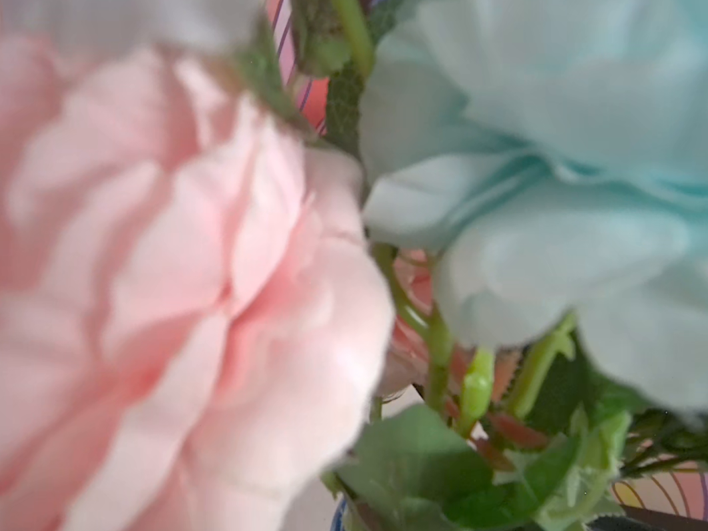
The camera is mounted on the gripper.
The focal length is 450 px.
If the large leaf at (496, 509) gets towed away from the middle of the image, which side goes last, left or right?
Answer:
Left
For an observer way out past the large leaf at (496, 509) and the flower at (647, 112), facing the camera, which would be the background object, the large leaf at (496, 509) or the flower at (647, 112)?
Answer:
The flower
